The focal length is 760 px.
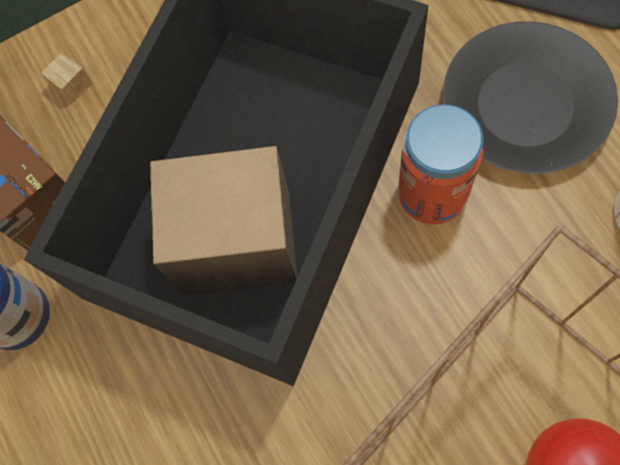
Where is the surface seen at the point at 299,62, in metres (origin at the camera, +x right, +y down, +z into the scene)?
(-0.010, -0.160, 0.715)

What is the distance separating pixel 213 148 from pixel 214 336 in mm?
231

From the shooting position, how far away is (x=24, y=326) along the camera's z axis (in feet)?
2.029

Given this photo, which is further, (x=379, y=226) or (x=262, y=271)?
(x=379, y=226)

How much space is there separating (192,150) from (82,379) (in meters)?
0.222

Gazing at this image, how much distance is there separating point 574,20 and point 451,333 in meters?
0.321

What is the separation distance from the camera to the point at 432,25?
2.364 feet

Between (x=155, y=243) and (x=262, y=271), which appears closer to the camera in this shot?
(x=155, y=243)

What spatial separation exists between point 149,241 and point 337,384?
20.7 cm

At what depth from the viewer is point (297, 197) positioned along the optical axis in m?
0.671

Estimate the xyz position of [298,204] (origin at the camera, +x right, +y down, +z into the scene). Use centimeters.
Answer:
(-1.0, -2.5, 66.9)

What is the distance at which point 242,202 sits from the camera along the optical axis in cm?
56.7

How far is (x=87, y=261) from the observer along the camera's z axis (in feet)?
2.029

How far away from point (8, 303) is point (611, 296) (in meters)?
0.483

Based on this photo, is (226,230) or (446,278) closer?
(226,230)

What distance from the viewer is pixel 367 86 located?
0.701 metres

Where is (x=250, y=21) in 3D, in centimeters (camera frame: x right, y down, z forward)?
(-5.5, -19.5, 70.0)

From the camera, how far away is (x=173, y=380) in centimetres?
63.0

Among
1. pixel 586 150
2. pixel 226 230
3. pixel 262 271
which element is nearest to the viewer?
pixel 226 230

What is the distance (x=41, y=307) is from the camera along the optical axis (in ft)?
2.094

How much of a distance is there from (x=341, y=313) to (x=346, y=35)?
0.787 feet

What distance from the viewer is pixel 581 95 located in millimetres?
677

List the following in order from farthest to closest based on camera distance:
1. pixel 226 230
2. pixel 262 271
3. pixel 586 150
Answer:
pixel 586 150 > pixel 262 271 > pixel 226 230
